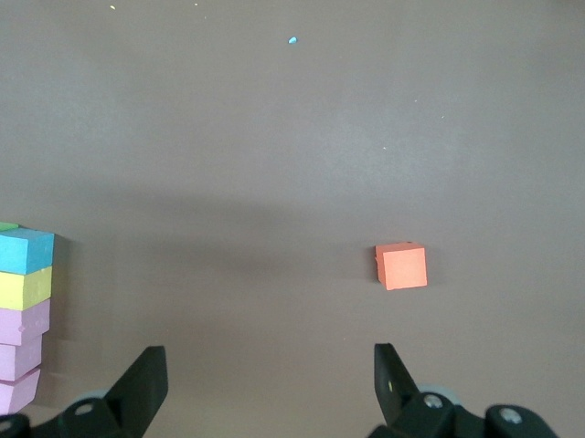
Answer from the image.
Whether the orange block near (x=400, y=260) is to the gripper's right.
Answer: Yes
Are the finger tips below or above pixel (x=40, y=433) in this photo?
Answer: Above
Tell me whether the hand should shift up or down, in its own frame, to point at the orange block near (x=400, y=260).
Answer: Down
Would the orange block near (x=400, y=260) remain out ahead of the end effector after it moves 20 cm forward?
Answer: Yes
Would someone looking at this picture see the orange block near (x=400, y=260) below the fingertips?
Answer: No
